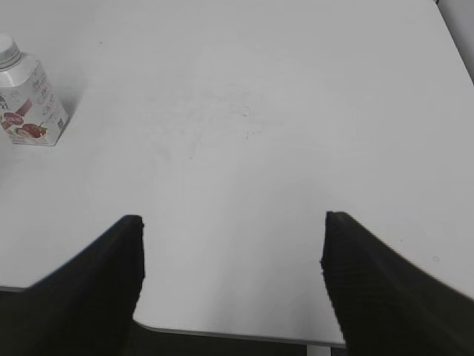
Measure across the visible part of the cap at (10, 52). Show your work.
True span ≈ 2.9 cm
Edges: (10, 36), (10, 65)
Span in pixels = 65 - 36 = 29 px
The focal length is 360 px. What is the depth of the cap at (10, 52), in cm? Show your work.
Depth = focal length · true span / span in pixels = 360 · 2.9 / 29 = 36.0 cm
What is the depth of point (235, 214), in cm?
38.8
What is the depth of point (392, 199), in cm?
39.9
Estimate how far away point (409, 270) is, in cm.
8.4
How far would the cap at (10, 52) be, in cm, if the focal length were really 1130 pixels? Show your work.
Depth = focal length · true span / span in pixels = 1130 · 2.9 / 29 = 113.0 cm
